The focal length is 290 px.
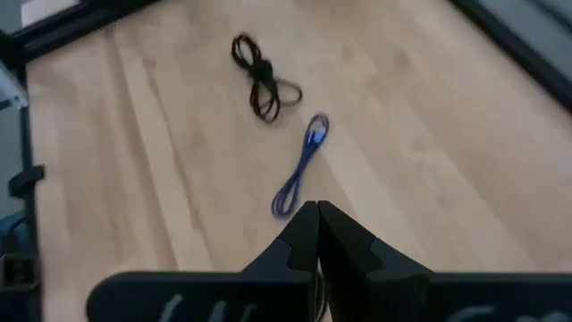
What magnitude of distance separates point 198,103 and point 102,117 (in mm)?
169

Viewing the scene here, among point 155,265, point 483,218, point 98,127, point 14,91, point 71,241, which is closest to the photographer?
point 483,218

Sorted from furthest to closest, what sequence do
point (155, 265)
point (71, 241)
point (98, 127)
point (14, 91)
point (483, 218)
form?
point (14, 91) > point (98, 127) > point (71, 241) > point (155, 265) > point (483, 218)

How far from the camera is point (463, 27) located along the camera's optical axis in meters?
0.44

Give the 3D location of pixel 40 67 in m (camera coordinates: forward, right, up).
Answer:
(0.547, -0.467, 0.180)

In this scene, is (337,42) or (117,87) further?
(117,87)

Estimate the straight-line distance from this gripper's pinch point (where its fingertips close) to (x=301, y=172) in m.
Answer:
0.27

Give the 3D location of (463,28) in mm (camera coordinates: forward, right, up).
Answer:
(436, 268, 203)

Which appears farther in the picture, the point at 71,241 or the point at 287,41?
the point at 287,41

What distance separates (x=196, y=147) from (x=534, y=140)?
1.474ft

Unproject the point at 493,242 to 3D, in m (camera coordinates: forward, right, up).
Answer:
(0.324, 0.234, -0.090)

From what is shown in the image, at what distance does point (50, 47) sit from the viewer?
554 mm

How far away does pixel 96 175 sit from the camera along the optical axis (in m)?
0.44

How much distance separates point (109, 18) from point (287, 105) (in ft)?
1.36

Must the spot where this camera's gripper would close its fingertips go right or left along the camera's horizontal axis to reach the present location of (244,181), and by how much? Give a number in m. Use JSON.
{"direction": "left", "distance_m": 0.068}

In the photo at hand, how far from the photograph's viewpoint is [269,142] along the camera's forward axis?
41.5 cm

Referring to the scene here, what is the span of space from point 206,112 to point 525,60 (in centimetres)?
45.4

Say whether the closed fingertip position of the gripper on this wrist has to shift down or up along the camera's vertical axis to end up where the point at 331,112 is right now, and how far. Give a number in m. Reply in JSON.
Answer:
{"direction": "up", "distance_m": 0.091}

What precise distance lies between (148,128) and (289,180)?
245 millimetres

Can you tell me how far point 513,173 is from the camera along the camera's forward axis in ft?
1.14

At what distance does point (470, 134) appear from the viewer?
375 mm

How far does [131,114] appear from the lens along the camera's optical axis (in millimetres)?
471

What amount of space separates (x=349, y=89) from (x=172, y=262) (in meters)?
0.34

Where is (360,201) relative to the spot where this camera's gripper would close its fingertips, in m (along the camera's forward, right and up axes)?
(0.256, 0.083, -0.031)

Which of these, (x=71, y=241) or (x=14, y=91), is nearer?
(x=71, y=241)

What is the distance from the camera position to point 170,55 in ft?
1.66

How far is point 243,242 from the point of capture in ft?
1.21
